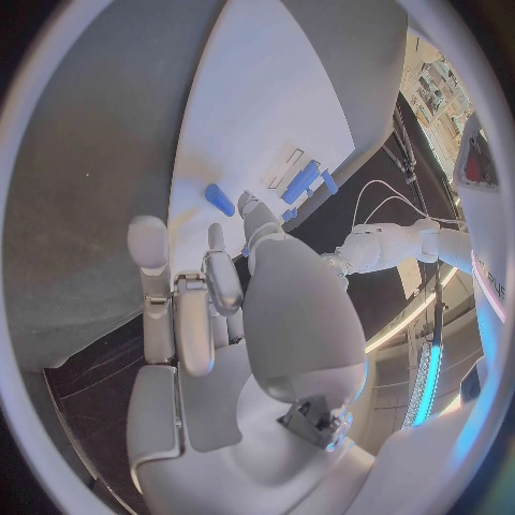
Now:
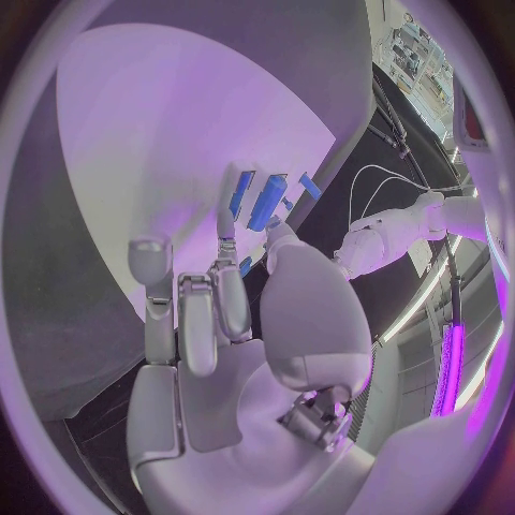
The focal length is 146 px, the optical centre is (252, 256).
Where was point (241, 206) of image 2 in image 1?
[283, 177]
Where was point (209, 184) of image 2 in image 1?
[270, 149]
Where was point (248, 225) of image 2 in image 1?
[282, 196]
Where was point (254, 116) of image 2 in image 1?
[313, 112]
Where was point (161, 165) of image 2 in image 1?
[253, 118]
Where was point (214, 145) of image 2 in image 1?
[285, 121]
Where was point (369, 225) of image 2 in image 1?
[370, 232]
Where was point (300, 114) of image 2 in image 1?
[339, 120]
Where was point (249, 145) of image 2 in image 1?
[303, 131]
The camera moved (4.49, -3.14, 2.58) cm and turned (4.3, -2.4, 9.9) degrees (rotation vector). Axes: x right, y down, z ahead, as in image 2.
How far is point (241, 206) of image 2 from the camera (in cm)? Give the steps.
Match in image 1: (283, 177)
Lens distortion: too large to triangulate
Depth by eye ≈ 14.9 cm
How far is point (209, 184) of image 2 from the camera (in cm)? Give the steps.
Match in image 1: (270, 149)
Lens distortion: too large to triangulate
Depth by eye ≈ 11.1 cm
